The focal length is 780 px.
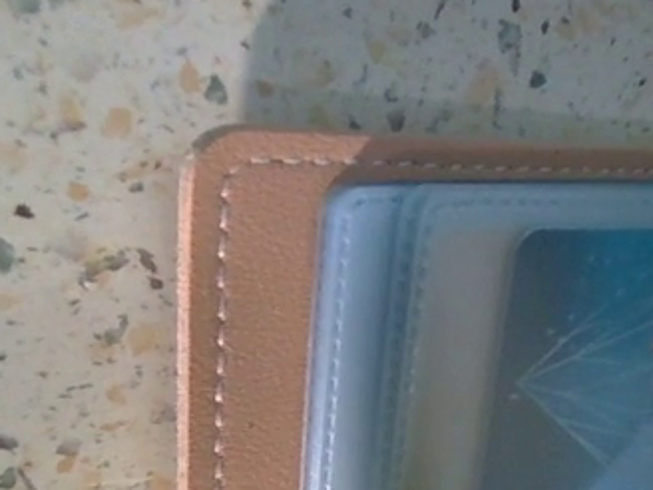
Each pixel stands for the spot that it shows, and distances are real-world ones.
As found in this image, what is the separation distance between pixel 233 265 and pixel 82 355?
17 millimetres

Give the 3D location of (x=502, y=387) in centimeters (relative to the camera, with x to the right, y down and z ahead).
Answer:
(2.0, 1.6, 8.5)

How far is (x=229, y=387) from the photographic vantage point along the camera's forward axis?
0.080 metres

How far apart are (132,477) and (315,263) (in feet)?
0.099

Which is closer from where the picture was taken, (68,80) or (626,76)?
(68,80)

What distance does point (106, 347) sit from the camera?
7.9cm

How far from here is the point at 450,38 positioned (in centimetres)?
8.4

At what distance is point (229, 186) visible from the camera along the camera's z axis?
75 mm

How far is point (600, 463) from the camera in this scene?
0.307ft

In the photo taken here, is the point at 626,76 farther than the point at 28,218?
Yes

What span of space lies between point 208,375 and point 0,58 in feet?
0.108

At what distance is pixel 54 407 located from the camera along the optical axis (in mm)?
79

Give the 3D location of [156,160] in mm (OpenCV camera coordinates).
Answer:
(-16, -8, 76)

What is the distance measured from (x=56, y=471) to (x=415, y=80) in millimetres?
54

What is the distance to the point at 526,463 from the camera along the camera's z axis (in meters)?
0.089

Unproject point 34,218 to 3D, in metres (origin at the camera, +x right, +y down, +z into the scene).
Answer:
(-0.026, -0.002, 0.074)

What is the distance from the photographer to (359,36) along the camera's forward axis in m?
0.080

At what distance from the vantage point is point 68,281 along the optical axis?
76mm
